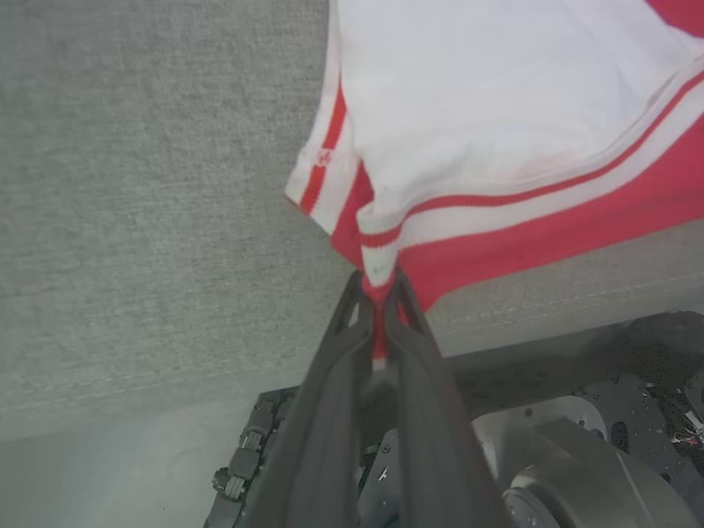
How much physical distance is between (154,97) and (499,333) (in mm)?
154

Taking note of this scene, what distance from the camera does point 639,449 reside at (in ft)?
1.365

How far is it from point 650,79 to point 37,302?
0.214 meters

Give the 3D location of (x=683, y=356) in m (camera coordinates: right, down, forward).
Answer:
(0.435, 0.124, 0.423)

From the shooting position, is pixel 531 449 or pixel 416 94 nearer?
pixel 416 94

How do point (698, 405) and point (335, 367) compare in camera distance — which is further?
point (698, 405)

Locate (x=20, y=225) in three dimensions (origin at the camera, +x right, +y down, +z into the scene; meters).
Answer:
(-0.096, -0.011, 0.112)

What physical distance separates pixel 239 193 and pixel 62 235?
0.053 metres

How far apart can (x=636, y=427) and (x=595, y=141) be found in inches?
18.73

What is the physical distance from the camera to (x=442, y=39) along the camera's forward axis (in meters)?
0.102

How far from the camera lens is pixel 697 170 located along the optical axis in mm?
121

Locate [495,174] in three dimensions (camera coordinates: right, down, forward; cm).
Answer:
(4.6, -2.9, 11.1)

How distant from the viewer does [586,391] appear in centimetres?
39.4

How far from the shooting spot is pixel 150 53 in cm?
10.0

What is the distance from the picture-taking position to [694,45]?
0.108 m

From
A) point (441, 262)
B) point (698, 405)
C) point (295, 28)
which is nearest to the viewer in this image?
point (295, 28)

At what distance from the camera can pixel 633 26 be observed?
0.344 ft

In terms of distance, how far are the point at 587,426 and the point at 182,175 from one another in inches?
18.55

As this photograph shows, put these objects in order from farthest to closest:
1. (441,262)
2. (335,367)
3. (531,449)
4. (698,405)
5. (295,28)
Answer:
(698,405), (531,449), (441,262), (295,28), (335,367)

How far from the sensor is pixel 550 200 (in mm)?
117

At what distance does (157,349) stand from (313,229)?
6.5 cm

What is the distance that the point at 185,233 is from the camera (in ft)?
0.387

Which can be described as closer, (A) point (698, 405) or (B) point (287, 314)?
(B) point (287, 314)
